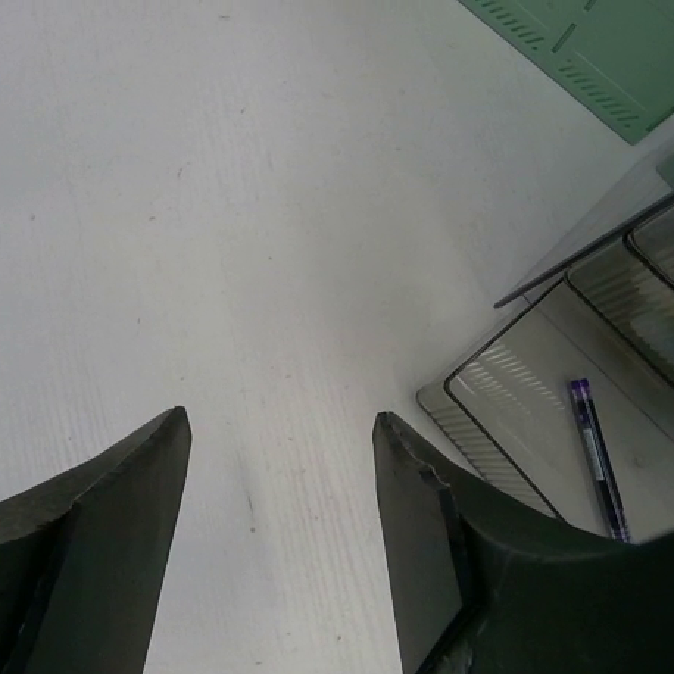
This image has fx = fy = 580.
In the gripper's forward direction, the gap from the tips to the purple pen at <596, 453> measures 9 centimetres.
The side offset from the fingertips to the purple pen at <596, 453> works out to 17 centimetres to the right.
